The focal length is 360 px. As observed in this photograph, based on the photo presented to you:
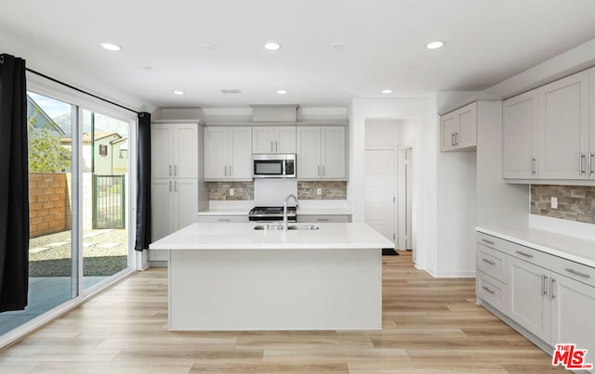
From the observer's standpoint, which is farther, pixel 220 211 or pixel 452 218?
pixel 220 211

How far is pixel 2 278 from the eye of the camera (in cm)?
264

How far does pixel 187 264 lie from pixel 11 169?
154 centimetres

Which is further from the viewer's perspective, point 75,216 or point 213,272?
point 75,216

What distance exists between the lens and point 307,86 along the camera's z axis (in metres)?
4.54

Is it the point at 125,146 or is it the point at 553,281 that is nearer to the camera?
the point at 553,281

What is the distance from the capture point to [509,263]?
3.17 metres

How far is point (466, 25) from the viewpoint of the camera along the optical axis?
2699mm

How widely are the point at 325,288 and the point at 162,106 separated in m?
4.20

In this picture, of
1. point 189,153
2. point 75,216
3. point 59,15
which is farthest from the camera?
point 189,153

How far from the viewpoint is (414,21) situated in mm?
2633

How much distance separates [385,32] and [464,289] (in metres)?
3.20

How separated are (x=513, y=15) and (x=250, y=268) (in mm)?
2833

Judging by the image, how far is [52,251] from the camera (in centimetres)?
355

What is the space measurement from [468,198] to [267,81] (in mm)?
3080

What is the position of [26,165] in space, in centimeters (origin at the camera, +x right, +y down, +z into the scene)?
(-221, -17, 289)

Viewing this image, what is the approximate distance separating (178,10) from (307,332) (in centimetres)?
274

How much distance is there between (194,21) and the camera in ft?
8.64

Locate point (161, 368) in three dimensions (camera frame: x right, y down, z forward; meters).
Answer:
(-0.97, 1.30, 2.54)

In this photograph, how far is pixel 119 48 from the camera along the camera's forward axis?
10.4 feet

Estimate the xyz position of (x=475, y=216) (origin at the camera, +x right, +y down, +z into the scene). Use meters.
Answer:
(2.40, 0.40, 4.79)

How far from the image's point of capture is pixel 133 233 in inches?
207

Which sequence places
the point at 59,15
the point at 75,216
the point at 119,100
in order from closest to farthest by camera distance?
the point at 59,15 → the point at 75,216 → the point at 119,100
